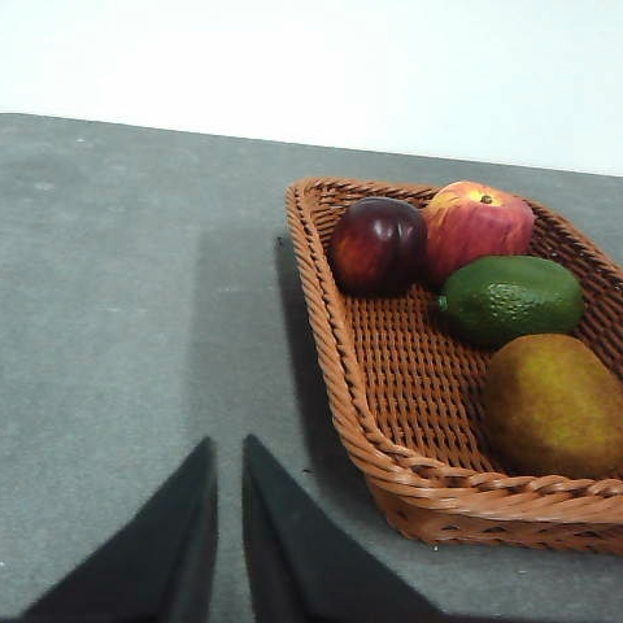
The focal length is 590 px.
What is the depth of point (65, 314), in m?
0.362
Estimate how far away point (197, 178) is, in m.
0.586
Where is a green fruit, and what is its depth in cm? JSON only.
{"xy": [499, 299], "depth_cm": 33.3}
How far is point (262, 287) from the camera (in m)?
0.414
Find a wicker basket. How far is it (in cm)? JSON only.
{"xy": [404, 382], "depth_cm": 32.7}
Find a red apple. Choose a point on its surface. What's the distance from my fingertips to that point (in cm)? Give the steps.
Where the fingertips would meet: pixel (235, 454), depth ~ 12.3 cm
Red apple: pixel (475, 219), depth ~ 37.2 cm
Ahead = object depth - fingertip depth = 37.2 - 12.3 = 24.9 cm
Right of the fingertips ~ 15.3 cm
Down from the fingertips ~ -8.8 cm
Straight-line distance = sqrt(ahead**2 + right**2 + down**2) = sqrt(24.9**2 + 15.3**2 + (-8.8)**2) = 30.5 cm
